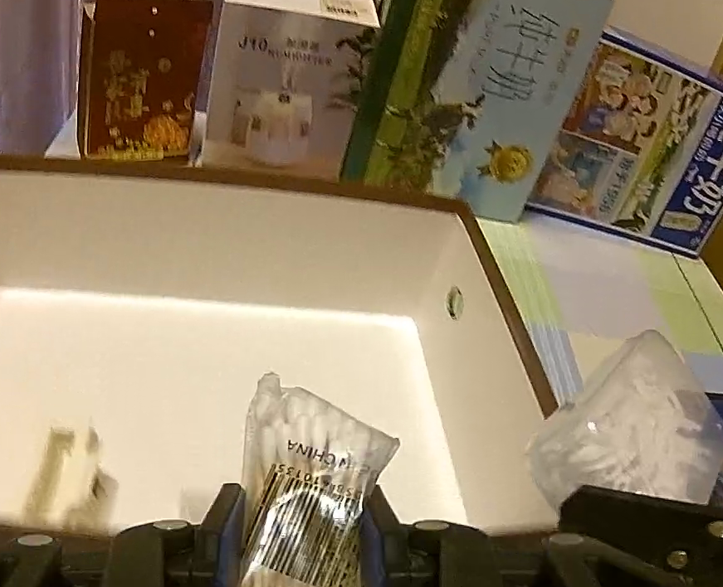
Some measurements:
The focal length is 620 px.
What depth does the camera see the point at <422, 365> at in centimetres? roughly 45.5 cm
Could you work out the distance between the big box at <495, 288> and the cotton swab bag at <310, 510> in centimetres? roughly 25.9 cm
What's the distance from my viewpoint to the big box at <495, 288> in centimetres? roughly 36.9 cm
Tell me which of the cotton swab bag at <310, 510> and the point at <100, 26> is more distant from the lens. the point at <100, 26>
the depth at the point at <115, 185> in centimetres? roughly 36.2 cm
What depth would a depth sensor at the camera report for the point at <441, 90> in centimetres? roughly 53.9 cm
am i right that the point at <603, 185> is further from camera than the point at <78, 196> yes
